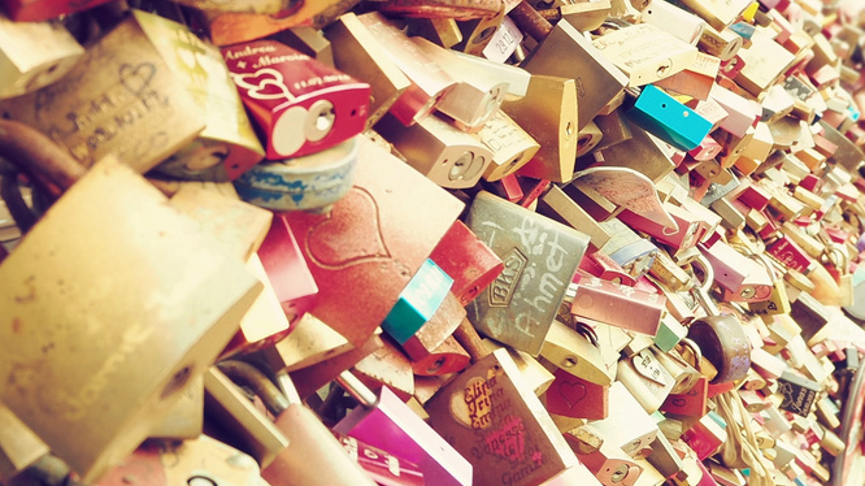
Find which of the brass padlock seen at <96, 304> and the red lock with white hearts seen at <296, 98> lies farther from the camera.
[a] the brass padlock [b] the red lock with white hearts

b

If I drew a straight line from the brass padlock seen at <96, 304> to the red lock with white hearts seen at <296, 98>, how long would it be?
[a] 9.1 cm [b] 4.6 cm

a

